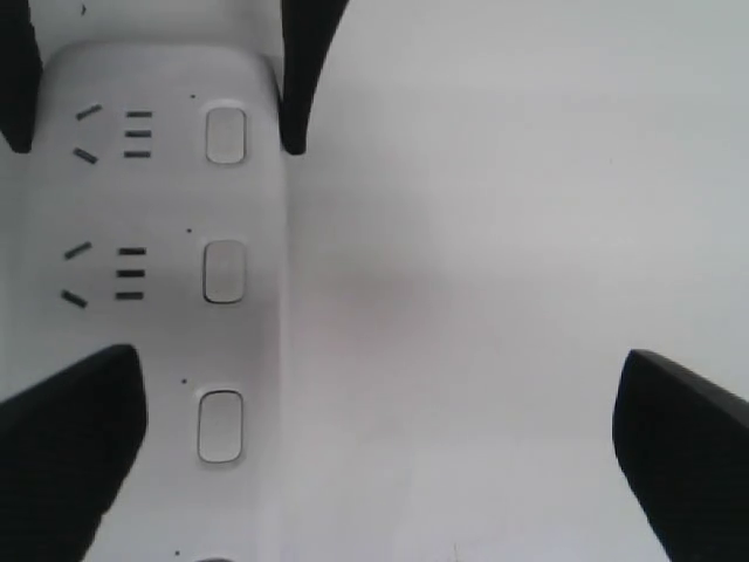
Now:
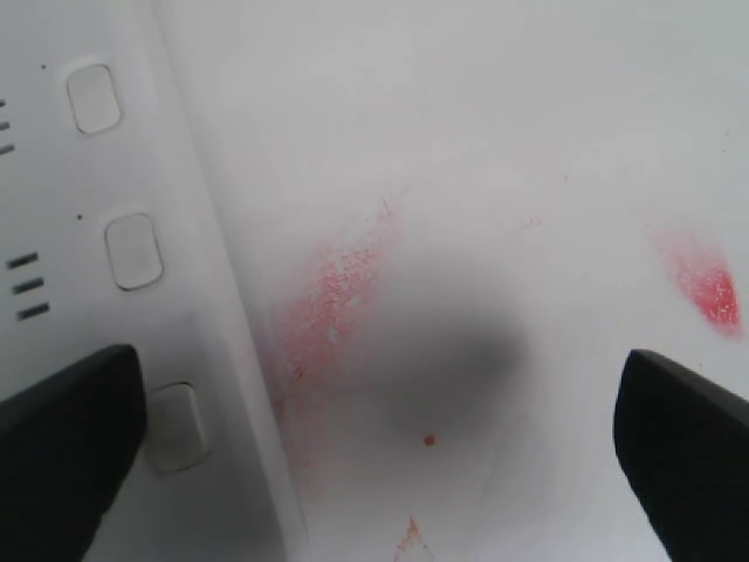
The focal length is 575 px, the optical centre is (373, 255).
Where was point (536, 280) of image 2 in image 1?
out of view
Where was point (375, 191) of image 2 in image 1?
[441, 538]
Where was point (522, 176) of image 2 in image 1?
out of view
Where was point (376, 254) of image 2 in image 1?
out of view
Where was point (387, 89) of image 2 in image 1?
[476, 438]
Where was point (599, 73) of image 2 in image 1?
hidden
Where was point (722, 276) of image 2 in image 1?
out of view
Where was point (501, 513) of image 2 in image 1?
out of view
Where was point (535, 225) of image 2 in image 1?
out of view
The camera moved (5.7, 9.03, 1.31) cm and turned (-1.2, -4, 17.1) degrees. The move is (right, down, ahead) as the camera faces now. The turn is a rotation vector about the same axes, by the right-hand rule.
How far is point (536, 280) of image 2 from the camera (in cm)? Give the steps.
In image 1: out of view, so can't triangulate
Depth by eye ~ 15.9 cm
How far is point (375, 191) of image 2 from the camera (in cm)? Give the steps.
In image 1: (441, 538)
Lens distortion: small
Without the rotation = (441, 538) rotated by (1.2, 4, -17.1) degrees = (560, 489)
Shift in y = 489 - 191 = 298 px
Pixels from centre = 489 - 255 = 234 px
Depth = (focal length * move down - pixels from centre * move ahead) / shift = (575 * 9.03 - 234 * 1.31) / 298 = (5192.25 - 306.54) / 298 = 4885.71 / 298 = 16.4 cm
